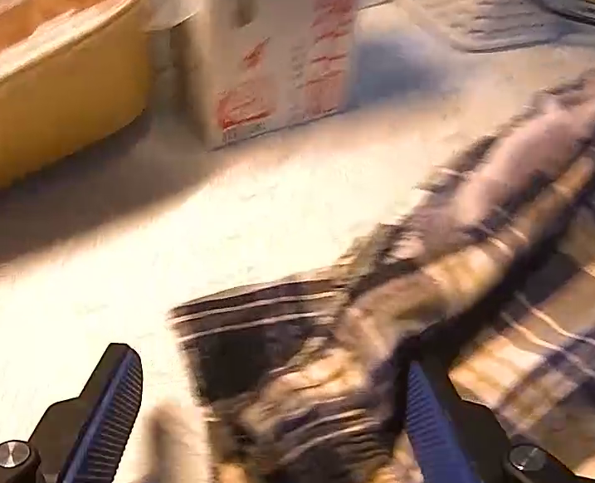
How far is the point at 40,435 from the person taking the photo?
3.14 inches

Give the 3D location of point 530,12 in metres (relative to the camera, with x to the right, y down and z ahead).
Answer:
(0.138, -0.132, 0.255)

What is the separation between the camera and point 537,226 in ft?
0.413

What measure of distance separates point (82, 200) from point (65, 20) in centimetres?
6.9

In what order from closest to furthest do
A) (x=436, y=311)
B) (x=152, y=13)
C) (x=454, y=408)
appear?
(x=454, y=408)
(x=436, y=311)
(x=152, y=13)

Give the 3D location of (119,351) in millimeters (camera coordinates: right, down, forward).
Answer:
(-41, 26, 111)

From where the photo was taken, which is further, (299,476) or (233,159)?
(233,159)

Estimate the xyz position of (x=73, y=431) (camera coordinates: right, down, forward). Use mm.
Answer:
(-40, 35, 82)

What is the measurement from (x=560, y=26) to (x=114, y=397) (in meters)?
0.327

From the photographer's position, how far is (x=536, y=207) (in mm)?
128

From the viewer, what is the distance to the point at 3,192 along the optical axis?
0.169 m

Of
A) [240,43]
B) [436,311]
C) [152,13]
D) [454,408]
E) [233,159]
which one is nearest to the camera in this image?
[454,408]

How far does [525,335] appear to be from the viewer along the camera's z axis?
0.118m

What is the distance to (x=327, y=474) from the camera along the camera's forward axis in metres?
0.113

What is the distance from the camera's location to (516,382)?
111mm

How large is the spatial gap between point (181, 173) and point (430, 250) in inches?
4.06

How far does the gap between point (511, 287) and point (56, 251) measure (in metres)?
0.141

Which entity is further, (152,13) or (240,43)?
(240,43)

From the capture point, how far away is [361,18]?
0.880 feet

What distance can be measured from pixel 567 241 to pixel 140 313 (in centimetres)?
12.8

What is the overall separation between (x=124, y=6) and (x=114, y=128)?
0.186ft

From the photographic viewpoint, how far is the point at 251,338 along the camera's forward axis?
12.7cm

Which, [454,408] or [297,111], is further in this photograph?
[297,111]
